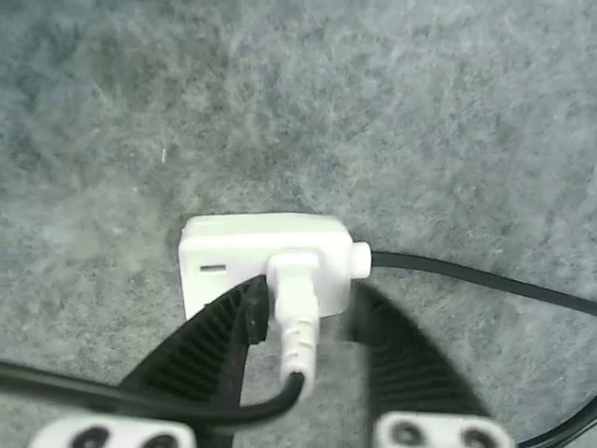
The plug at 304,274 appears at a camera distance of 4.4 inches.
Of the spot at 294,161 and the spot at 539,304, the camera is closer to the spot at 294,161.
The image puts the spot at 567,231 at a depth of 5.4 inches.
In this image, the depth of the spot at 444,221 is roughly 5.2 inches.
